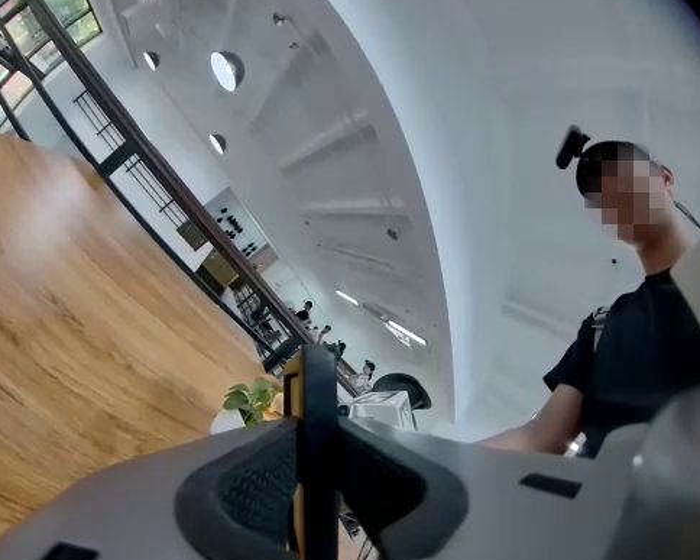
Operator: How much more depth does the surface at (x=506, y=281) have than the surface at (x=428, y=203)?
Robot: Looks like 1.13 m.
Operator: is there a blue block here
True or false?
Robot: False.
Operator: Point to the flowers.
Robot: (x=250, y=400)
